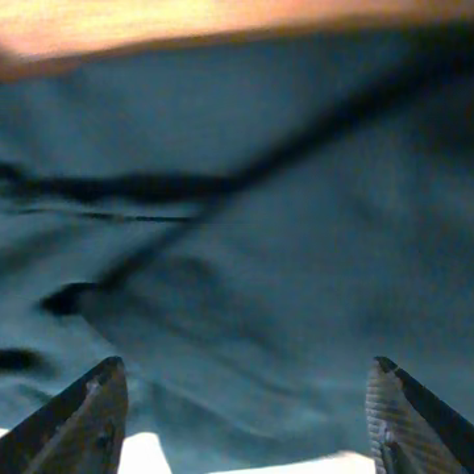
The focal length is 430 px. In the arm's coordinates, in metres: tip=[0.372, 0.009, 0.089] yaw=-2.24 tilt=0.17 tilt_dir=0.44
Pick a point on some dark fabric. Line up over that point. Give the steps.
Dark fabric: pixel (219, 236)
Spot straight below the gripper: (281, 242)
Offset right in the image ~ -0.027 m
Offset up in the image ~ 0.002 m
Image right, in the arm's axes = (cos(yaw), sin(yaw)) = (cos(-2.24), sin(-2.24)) = (-0.620, -0.784)
Image up, in the arm's axes = (-sin(yaw), cos(yaw)) = (0.784, -0.620)
Move = offset right * image right + offset up * image up = -0.027 * (-0.620, -0.784) + 0.002 * (0.784, -0.620) = (0.018, 0.020) m
New position = tip + move = (0.372, 0.009) + (0.018, 0.020) = (0.390, 0.029) m
Distance to move = sqrt(0.018**2 + 0.020**2) = 0.027 m
Already lined up (within 0.02 m)? 0.027 >= 0.02, so no
